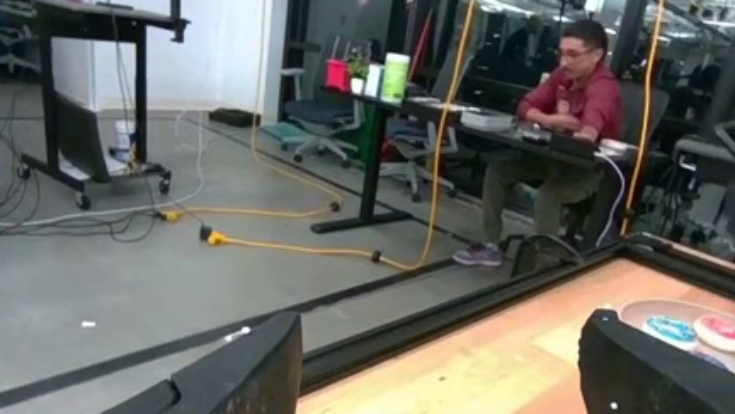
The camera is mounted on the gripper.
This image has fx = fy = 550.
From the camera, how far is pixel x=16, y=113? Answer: The camera is 339.3 cm from pixel x=16, y=113.
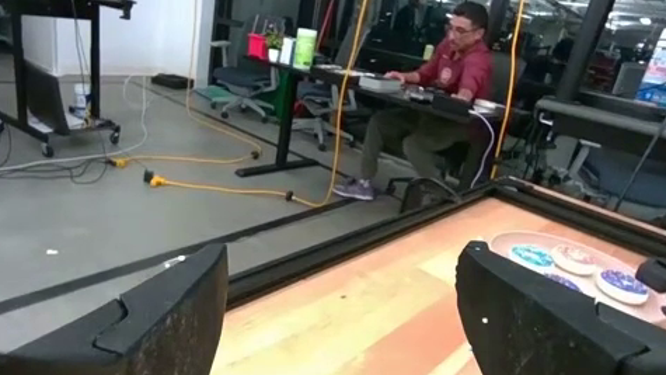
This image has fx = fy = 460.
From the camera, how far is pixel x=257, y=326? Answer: The camera is 36.5 cm from pixel x=257, y=326.
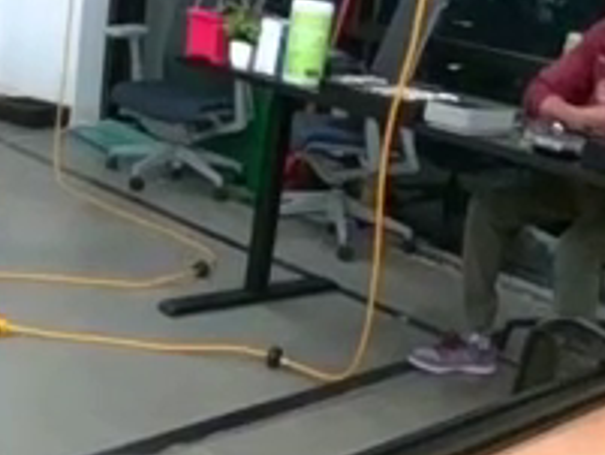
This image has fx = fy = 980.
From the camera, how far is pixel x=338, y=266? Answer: The camera is 346.0 cm from pixel x=338, y=266.
